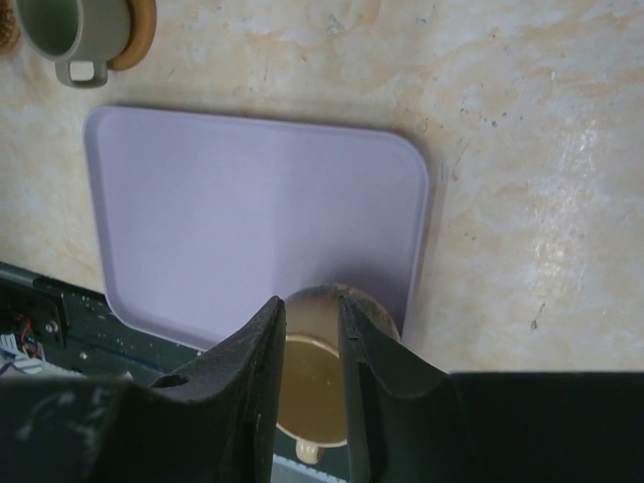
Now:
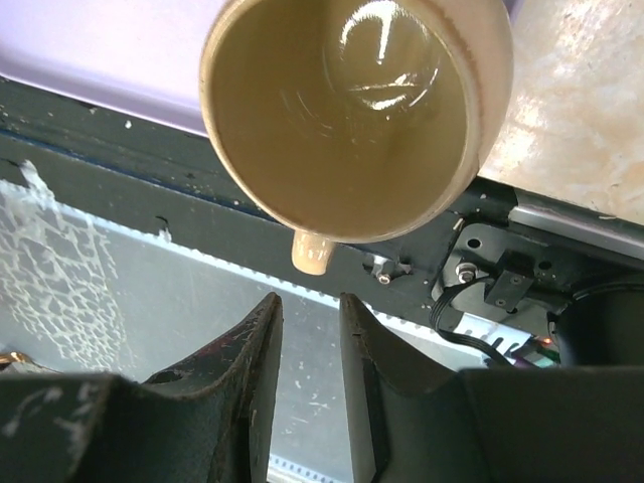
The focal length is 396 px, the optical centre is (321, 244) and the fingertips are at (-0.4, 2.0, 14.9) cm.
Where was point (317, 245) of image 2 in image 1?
[309, 445]
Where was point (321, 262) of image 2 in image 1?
[313, 455]
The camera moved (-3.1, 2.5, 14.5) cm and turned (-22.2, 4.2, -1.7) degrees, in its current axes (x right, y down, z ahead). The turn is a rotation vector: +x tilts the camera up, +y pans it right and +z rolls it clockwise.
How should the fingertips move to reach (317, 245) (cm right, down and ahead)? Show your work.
Match in image 1: (309, 445)
Lens distortion: small
Without the rotation = (309, 445) rotated by (22.2, -4.2, 1.7) degrees = (279, 276)
Parallax in x = 279 - 317 = -38 px
Pixels from centre = 279 - 321 = -42 px
Depth = (focal length · move right - pixels from centre · move ahead) / parallax = (396 · (-3.1) - (-42) · 14.5) / (-38) = (-1227.6 - (-609)) / (-38) = -618.6 / (-38) = 16.3 cm
Right of the camera = (x - centre x) · depth / focal length = (317 - 321) · 16.3 / 396 = -0.2 cm
Down from the camera = (y - centre y) · depth / focal length = (245 - 244) · 16.3 / 396 = 0.0 cm
Offset = (right, down, depth) - fingertips = (-0.2, 0.0, 16.3) - (-0.4, 2.0, 14.9) = (0.2, -2.0, 1.4) cm
Between the fingers? no
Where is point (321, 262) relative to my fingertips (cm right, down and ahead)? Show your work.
Match in image 1: (313, 455)
Lens distortion: small
Without the rotation = (313, 455) rotated by (22.2, -4.2, 1.7) degrees = (283, 284)
Parallax in x = 283 - 321 = -38 px
Pixels from centre = 283 - 321 = -38 px
Depth = (focal length · move right - pixels from centre · move ahead) / parallax = (396 · (-3.1) - (-38) · 14.5) / (-38) = (-1227.6 - (-551)) / (-38) = -676.6 / (-38) = 17.8 cm
Right of the camera = (x - centre x) · depth / focal length = (321 - 321) · 17.8 / 396 = 0.0 cm
Down from the camera = (y - centre y) · depth / focal length = (262 - 244) · 17.8 / 396 = 0.8 cm
Offset = (right, down, depth) - fingertips = (0.0, 0.8, 17.8) - (-0.4, 2.0, 14.9) = (0.4, -1.2, 2.9) cm
Between the fingers? no
